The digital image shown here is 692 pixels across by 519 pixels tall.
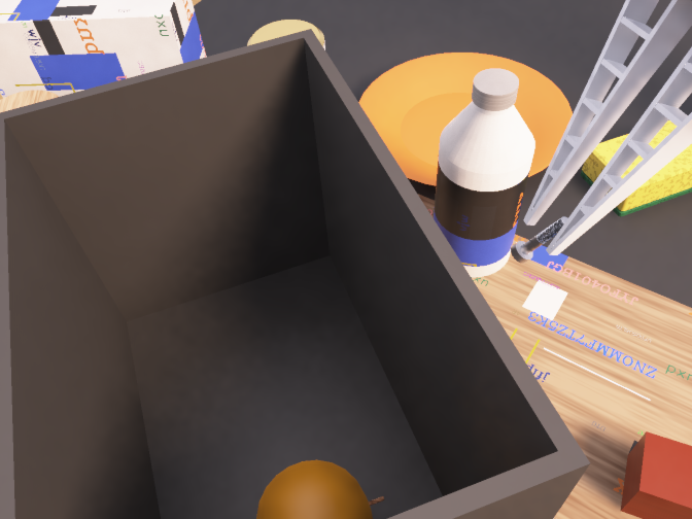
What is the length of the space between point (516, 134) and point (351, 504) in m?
0.268

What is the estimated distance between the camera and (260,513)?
367mm

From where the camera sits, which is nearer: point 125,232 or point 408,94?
point 125,232

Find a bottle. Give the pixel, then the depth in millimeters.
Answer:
(484, 174), 446 millimeters

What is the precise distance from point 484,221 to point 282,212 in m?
0.158

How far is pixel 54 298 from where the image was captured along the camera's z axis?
1.120ft

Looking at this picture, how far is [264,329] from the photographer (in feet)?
1.688

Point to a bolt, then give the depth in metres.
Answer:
(526, 248), 0.336 metres

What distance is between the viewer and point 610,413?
0.457 m

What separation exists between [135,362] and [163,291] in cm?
6.2

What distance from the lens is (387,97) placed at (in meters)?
0.678

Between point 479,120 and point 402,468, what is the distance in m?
0.247

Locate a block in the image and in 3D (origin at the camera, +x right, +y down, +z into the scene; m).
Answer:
(668, 480), at (0.196, 0.134, 0.387)

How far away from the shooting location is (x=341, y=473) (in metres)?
0.375

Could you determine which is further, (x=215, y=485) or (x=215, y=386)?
(x=215, y=386)

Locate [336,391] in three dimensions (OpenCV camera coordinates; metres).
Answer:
(-0.008, 0.101, 0.476)

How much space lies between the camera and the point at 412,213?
29.2 cm

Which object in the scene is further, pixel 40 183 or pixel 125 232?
pixel 125 232

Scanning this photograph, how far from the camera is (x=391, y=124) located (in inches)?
26.00

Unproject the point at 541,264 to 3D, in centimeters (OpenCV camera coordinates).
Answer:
(16.7, 0.4, 54.4)
